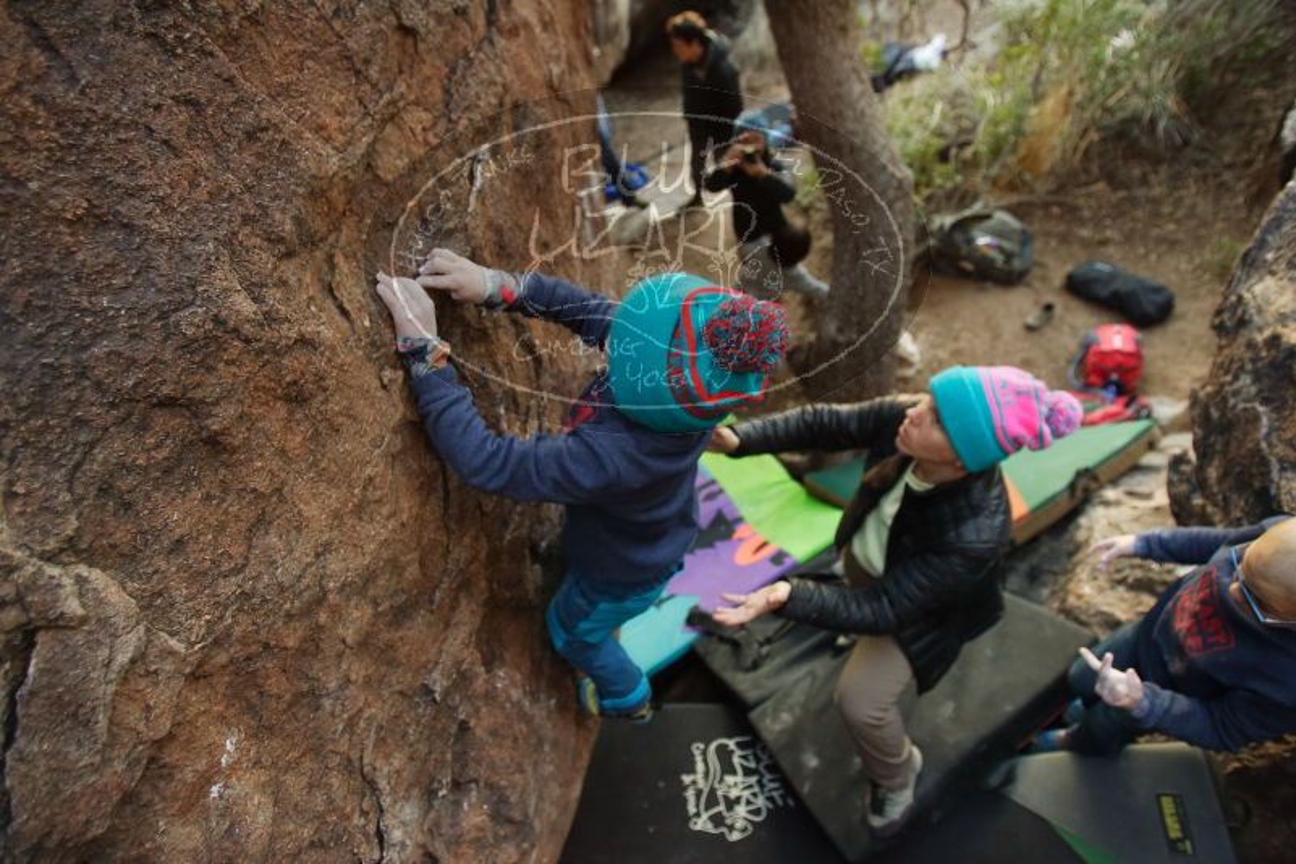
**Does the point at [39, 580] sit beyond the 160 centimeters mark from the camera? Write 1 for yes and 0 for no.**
0

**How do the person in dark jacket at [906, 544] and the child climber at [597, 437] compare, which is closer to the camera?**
the child climber

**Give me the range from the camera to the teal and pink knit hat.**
168 centimeters

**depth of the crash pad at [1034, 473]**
309 centimeters

